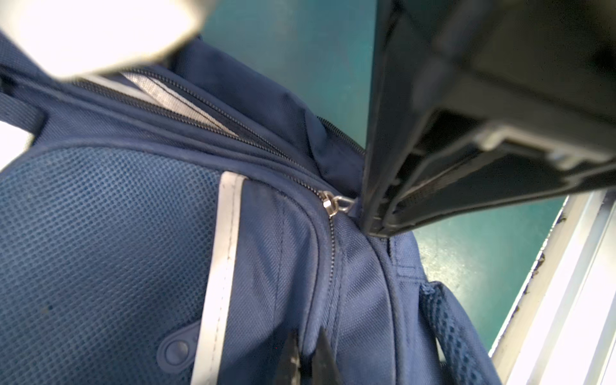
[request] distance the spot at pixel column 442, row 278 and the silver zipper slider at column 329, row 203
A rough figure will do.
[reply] 100 mm
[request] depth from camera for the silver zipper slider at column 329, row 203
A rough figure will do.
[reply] 116 mm
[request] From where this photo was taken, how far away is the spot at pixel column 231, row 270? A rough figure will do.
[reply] 103 mm
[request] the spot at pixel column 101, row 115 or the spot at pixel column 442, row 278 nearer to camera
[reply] The spot at pixel column 101, row 115
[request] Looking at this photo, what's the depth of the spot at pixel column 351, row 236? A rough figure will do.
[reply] 113 mm
